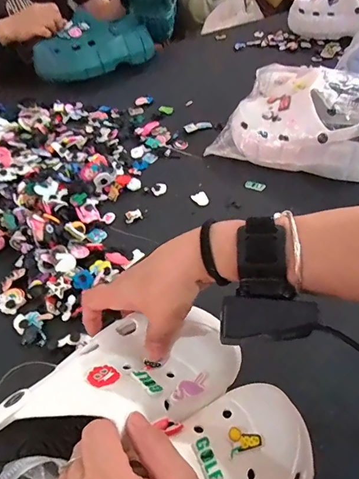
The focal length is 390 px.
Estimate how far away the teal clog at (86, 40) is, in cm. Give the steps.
Edges: (32, 60), (146, 27)
Physical size ≈ 25.9 cm
Size in pixels = sqrt((146 - 32)^2 + (60 - 27)^2) = 119 px
Distance = focal length * physical size / size in pixels = 390 * 25.9 / 119 = 84.9 cm
